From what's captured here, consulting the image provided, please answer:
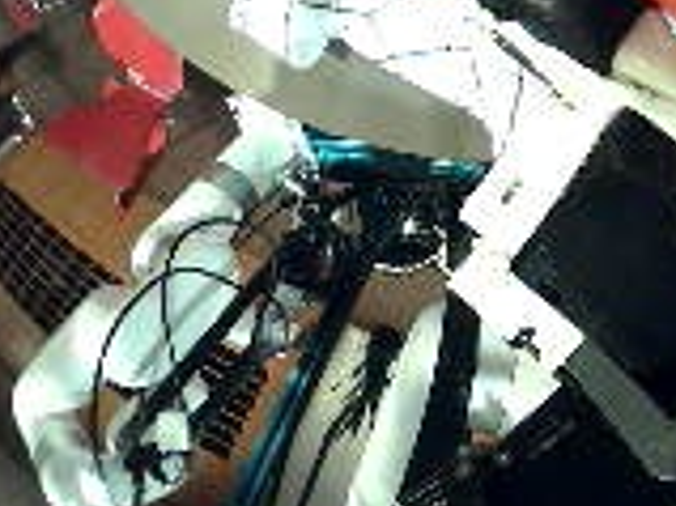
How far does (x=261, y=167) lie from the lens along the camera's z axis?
1.616 feet

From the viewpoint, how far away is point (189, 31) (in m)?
0.35

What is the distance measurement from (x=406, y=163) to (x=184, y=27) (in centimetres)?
37.7

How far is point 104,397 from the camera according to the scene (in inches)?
88.52

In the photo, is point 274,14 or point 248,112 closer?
point 274,14

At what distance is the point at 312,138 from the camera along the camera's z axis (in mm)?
539

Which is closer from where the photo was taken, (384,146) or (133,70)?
(384,146)

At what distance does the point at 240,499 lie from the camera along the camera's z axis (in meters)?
0.52

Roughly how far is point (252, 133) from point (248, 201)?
12.1 centimetres

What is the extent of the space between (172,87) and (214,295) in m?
0.96

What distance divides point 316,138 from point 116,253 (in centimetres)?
308.6

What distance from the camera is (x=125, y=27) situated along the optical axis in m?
0.83

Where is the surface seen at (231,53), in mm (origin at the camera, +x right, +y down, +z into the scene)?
(-138, -244, 356)

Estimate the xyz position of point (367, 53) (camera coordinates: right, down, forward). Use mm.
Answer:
(23, -186, 271)

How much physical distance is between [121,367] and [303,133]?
423mm

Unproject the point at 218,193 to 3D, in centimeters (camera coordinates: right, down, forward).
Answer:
(-16.9, -8.3, 44.8)

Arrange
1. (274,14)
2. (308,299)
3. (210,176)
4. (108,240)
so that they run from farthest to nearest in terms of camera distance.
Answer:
(108,240) → (308,299) → (210,176) → (274,14)

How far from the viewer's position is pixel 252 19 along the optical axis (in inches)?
9.76

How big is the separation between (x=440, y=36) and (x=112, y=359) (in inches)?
16.46

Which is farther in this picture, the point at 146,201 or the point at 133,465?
the point at 146,201

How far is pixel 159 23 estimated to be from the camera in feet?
1.17

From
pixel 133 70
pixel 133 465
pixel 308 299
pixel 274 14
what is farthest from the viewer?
pixel 133 70

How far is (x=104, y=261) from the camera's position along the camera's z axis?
107.96 inches
